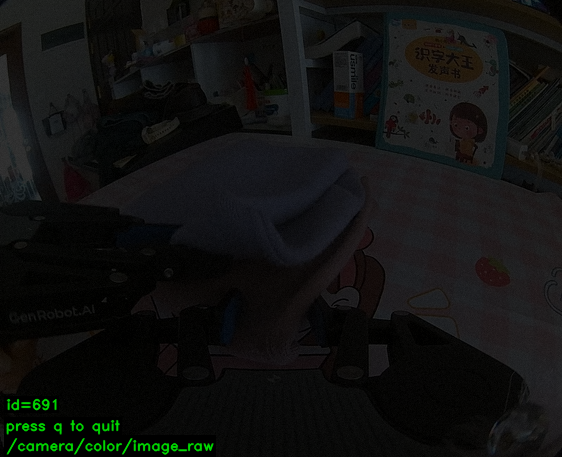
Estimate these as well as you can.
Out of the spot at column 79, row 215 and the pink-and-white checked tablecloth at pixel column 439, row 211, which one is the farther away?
The pink-and-white checked tablecloth at pixel column 439, row 211, by depth.
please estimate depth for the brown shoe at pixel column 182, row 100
56.6 centimetres, roughly.
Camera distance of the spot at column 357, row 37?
The depth is 38.5 centimetres.
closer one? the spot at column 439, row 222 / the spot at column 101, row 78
The spot at column 439, row 222.
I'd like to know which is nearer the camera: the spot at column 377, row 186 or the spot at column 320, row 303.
The spot at column 320, row 303 is nearer the lens.
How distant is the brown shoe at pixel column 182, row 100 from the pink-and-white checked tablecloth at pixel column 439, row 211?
My estimate is 59.8 centimetres.
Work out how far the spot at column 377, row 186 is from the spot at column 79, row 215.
Best guess: 30.7 centimetres.
